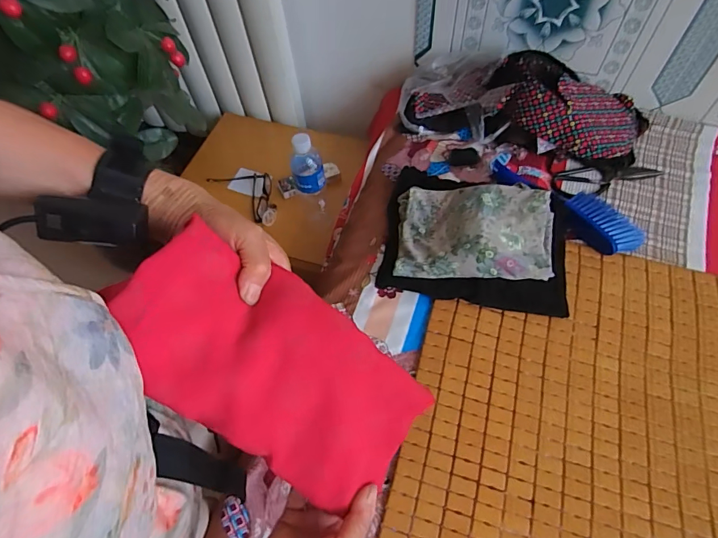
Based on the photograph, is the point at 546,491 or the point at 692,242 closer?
the point at 546,491

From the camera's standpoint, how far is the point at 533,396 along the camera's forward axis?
59.6 centimetres

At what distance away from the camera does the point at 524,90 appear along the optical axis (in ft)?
2.437

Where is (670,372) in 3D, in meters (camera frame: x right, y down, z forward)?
(0.448, 0.148, 0.613)

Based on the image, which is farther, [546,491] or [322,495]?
[546,491]

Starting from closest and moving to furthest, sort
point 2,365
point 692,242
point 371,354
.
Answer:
1. point 2,365
2. point 371,354
3. point 692,242

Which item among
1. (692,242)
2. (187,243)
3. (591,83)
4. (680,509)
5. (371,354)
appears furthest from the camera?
(591,83)

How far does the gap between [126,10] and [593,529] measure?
1.058 m

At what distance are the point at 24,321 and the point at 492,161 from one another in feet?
2.500

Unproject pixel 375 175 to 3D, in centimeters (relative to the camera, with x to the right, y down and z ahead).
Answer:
(3.2, -18.4, 83.7)

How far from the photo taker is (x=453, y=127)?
852mm

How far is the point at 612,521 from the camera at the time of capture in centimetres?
52.3

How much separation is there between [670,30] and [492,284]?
0.536 meters

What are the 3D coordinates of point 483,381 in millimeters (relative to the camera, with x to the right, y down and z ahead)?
(176, 160, 605)

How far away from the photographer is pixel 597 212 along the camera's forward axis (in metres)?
0.703

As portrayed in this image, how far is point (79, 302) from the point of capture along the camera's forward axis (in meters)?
0.228

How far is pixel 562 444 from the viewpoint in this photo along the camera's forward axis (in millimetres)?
568

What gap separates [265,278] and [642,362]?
22.91 inches

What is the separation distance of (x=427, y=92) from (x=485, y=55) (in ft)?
0.437

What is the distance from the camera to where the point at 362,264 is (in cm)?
71.4

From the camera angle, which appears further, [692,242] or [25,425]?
[692,242]

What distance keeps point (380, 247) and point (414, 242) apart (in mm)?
67

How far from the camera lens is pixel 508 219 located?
26.51 inches
